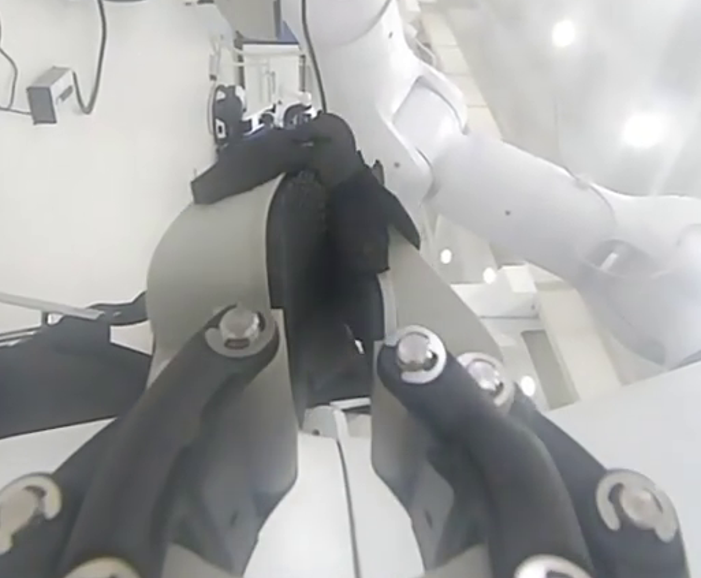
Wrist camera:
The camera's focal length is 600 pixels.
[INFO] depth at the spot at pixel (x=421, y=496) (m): 0.096
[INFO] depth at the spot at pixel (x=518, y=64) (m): 6.056
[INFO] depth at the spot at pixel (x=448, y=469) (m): 0.087
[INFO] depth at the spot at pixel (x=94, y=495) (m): 0.078
